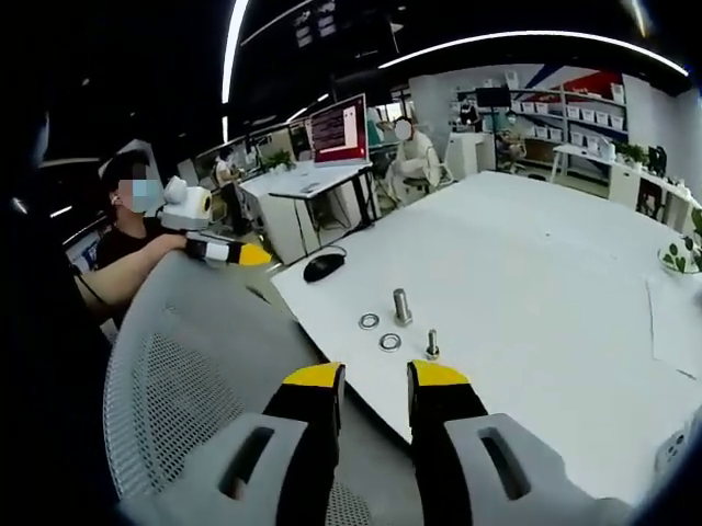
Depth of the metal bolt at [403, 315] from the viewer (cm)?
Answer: 36.5 centimetres
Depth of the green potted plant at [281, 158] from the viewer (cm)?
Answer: 293.2 centimetres
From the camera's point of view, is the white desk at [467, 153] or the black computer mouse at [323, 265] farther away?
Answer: the white desk
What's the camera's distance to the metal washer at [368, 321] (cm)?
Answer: 40.0 centimetres
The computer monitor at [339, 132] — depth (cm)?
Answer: 75.1 centimetres
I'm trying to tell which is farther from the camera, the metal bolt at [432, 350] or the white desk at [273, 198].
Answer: the white desk
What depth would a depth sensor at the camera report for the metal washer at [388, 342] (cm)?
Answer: 35.3 centimetres
